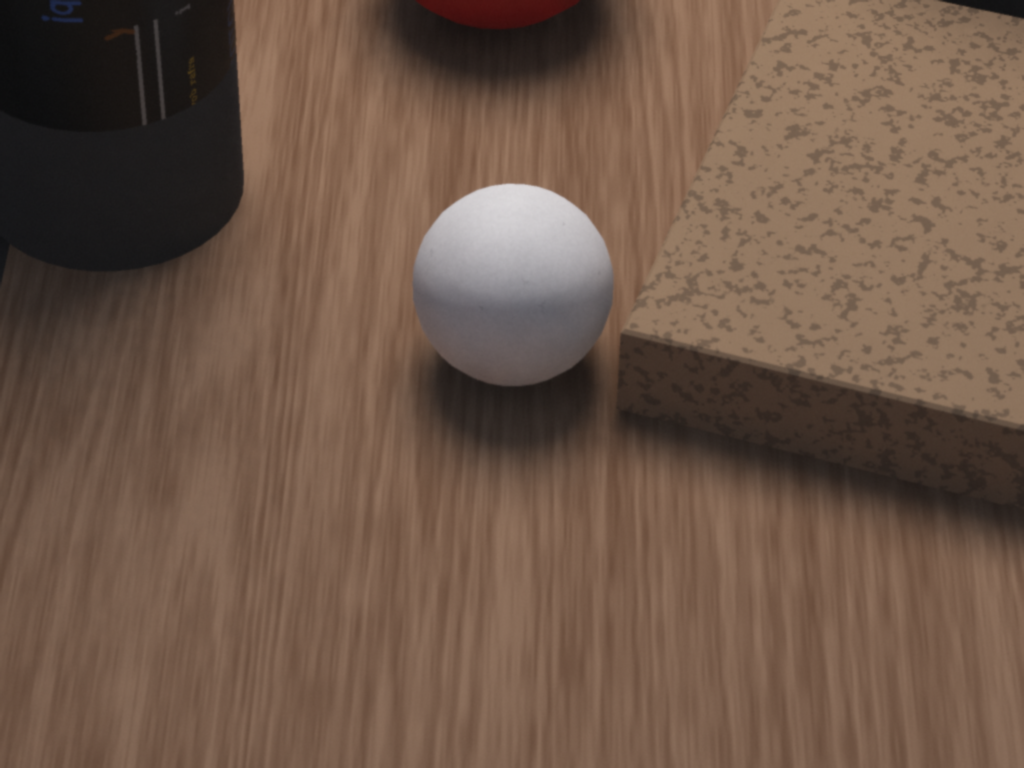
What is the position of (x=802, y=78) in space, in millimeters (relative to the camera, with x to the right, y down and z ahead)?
(67, -70, 692)

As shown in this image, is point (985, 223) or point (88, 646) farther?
point (985, 223)

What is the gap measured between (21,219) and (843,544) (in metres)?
0.198

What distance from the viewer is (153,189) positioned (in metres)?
0.663

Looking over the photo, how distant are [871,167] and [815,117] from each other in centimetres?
2.1

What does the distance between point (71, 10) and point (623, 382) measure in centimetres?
13.9

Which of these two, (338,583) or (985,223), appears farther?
(985,223)

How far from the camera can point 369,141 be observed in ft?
2.332

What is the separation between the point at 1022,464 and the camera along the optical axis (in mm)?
617

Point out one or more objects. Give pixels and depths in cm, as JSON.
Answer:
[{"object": "ball", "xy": [513, 285], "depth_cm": 62.1}]

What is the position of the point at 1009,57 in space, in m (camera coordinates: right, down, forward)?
(0.115, -0.076, 0.699)

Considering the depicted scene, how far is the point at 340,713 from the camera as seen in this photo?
0.584 m

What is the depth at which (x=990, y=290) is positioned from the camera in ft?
2.101

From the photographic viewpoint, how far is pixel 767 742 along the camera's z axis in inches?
22.84

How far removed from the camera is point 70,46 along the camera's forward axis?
2.076 feet

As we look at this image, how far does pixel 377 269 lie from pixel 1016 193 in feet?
0.468

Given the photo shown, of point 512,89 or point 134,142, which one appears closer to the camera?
point 134,142

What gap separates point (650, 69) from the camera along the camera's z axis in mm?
732
